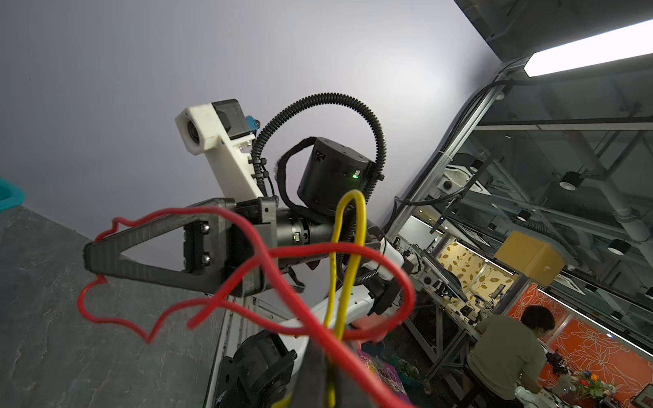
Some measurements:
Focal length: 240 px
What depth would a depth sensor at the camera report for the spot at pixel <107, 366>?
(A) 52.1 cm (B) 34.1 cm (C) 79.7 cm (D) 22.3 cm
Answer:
(B) 34.1 cm
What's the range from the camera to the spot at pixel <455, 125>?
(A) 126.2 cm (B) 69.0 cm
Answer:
(B) 69.0 cm
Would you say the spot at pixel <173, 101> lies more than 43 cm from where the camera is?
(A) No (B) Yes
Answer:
(B) Yes
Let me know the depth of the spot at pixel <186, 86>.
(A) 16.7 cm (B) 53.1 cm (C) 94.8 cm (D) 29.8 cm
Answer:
(B) 53.1 cm
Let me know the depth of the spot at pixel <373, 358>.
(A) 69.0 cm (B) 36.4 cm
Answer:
(A) 69.0 cm
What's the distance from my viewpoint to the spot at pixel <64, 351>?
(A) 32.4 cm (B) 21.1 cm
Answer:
(A) 32.4 cm
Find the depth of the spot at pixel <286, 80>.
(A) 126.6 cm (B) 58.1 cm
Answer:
(B) 58.1 cm
